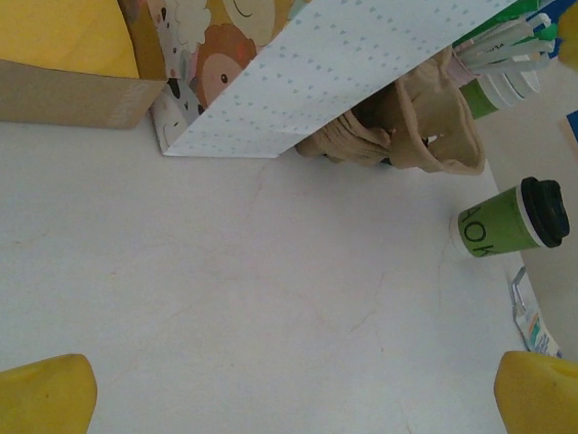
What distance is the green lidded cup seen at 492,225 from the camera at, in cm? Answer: 49.8 cm
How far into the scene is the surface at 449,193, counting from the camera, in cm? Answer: 58.4 cm
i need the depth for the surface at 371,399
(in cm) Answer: 34.4 cm
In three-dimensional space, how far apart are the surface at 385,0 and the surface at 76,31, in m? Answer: 0.193 m
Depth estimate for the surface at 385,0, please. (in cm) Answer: 19.7 cm
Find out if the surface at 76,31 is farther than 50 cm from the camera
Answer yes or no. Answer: No
